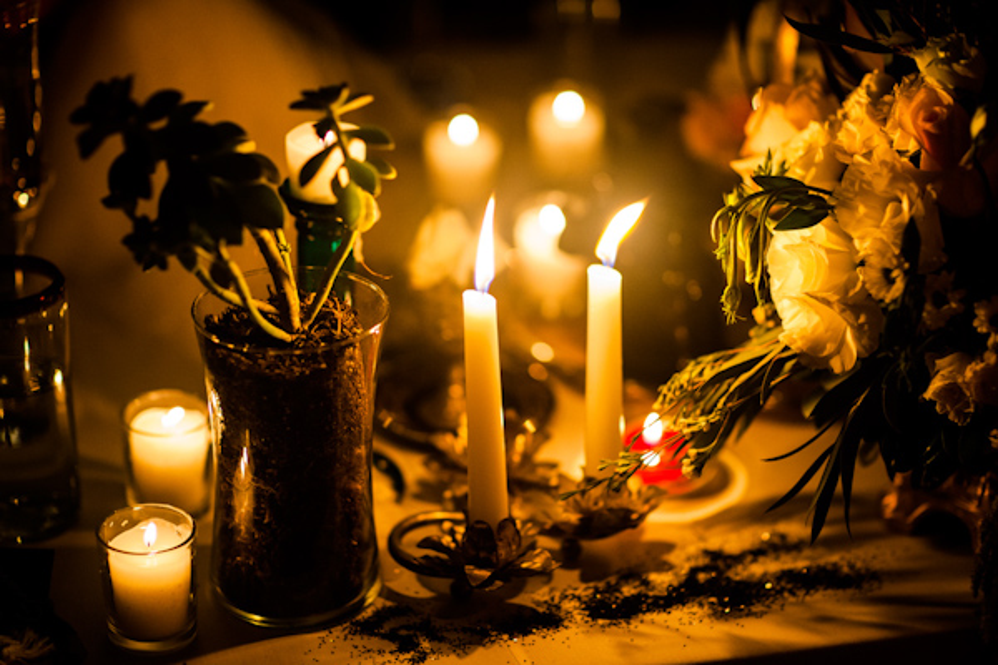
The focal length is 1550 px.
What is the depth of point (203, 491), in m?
0.96
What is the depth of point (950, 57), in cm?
77.5
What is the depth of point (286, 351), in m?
0.79
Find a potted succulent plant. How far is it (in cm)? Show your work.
Pixel: (266, 338)
Opposite edges: (202, 103), (331, 617)
Size in the image = sqrt((331 - 202)^2 + (617 - 103)^2) = 530 px
Real size: about 27.9 cm
Depth = focal length * real size / size in the image = 1550 * 27.9 / 530 = 81.6 cm
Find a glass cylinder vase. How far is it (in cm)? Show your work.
Pixel: (293, 461)
Opposite edges: (293, 624), (300, 268)
Size in the image = sqrt((300 - 293)^2 + (624 - 268)^2) = 356 px
Real size: about 19.0 cm
Depth = focal length * real size / size in the image = 1550 * 19.0 / 356 = 82.7 cm
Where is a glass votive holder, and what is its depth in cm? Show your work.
Pixel: (148, 577)
Opposite edges: (143, 506), (155, 652)
Size in the image = sqrt((155 - 143)^2 + (652 - 506)^2) = 146 px
Real size: about 7.8 cm
Depth = focal length * real size / size in the image = 1550 * 7.8 / 146 = 82.8 cm
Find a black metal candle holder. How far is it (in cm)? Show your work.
Pixel: (471, 551)
Opposite edges: (388, 541), (556, 562)
Size in the image = sqrt((556 - 388)^2 + (562 - 541)^2) = 169 px
Real size: about 9.6 cm
Depth = focal length * real size / size in the image = 1550 * 9.6 / 169 = 88.0 cm
